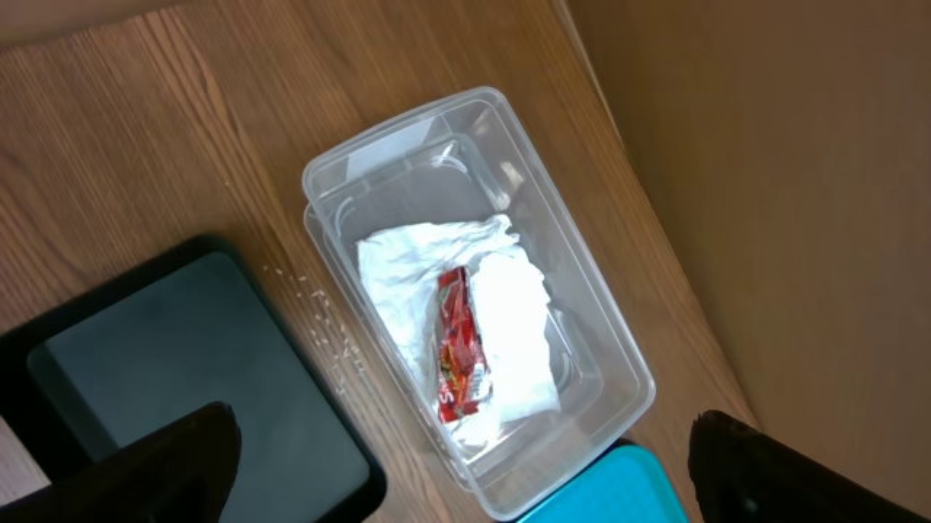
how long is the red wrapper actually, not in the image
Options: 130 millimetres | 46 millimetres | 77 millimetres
130 millimetres
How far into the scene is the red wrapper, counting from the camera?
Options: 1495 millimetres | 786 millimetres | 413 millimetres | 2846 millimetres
413 millimetres
